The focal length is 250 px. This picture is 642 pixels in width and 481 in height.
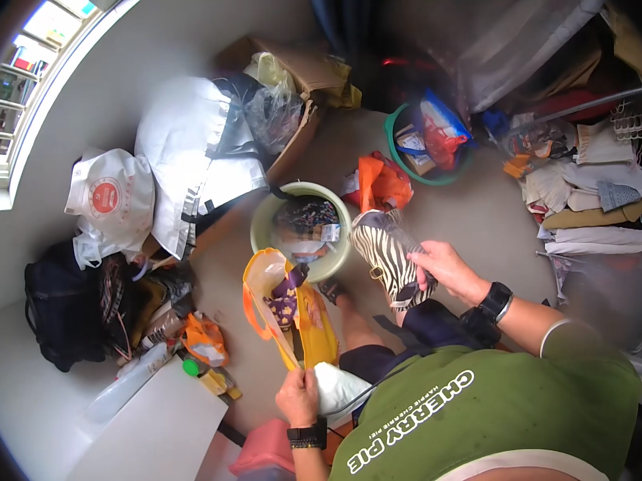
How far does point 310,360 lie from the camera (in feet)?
1.510

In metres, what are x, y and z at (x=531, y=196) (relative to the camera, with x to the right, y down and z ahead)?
(0.965, -0.216, 0.817)

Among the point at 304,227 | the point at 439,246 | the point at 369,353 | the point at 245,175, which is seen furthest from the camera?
the point at 304,227

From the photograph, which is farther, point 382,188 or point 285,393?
point 382,188

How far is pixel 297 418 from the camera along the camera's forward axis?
34.2 cm

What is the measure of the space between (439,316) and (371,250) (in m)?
0.232

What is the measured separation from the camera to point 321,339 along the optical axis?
1.825ft

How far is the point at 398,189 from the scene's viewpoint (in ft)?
3.202

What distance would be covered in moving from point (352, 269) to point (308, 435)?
722 mm

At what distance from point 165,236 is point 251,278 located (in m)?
0.308

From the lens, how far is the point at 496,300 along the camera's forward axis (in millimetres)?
283

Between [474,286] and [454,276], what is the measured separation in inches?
1.36

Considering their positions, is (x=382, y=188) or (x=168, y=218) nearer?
(x=168, y=218)

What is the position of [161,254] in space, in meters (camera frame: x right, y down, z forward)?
(-0.528, 0.042, 0.694)

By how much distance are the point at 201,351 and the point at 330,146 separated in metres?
1.159

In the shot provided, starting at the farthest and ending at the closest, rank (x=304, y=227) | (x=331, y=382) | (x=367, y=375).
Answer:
(x=304, y=227) → (x=367, y=375) → (x=331, y=382)

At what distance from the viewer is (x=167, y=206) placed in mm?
596

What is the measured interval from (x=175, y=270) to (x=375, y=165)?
1052 mm

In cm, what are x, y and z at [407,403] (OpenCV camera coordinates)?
(9.2, 17.5, 21.2)

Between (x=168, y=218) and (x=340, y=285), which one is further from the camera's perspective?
(x=340, y=285)

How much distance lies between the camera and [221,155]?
1.867 ft

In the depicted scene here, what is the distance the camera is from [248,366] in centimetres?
116.7

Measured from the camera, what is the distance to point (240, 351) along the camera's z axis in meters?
1.185
